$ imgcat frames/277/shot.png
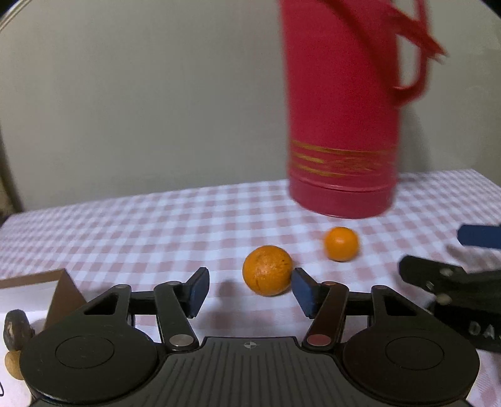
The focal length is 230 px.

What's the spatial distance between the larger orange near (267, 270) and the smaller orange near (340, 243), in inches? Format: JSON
{"answer_in": 3}
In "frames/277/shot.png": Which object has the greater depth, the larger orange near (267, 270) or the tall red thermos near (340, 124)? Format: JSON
{"answer": "tall red thermos"}
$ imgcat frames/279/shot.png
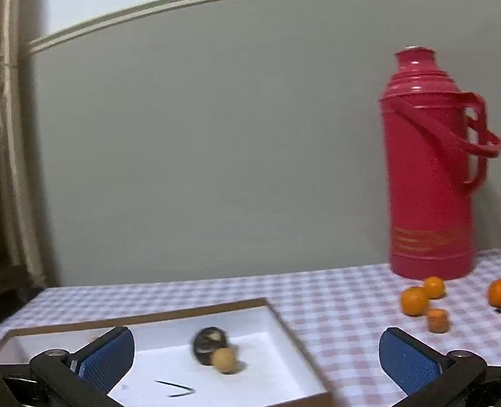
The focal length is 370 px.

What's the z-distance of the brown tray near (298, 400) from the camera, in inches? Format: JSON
{"answer_in": 9}
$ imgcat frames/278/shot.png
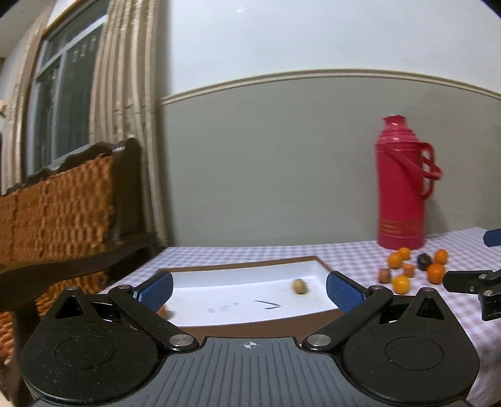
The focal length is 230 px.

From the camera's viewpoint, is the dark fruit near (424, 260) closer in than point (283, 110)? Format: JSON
{"answer": true}
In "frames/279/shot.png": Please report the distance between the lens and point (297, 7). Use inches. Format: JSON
{"answer_in": 25}
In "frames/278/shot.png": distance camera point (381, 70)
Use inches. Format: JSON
{"answer_in": 23}
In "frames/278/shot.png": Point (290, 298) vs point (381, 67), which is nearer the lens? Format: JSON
{"answer": "point (290, 298)"}
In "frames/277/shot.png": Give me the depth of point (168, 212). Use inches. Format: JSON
{"answer_in": 12}
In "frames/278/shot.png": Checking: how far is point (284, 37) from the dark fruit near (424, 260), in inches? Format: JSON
{"answer_in": 32}
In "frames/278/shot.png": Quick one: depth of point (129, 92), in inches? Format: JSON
{"answer_in": 29}
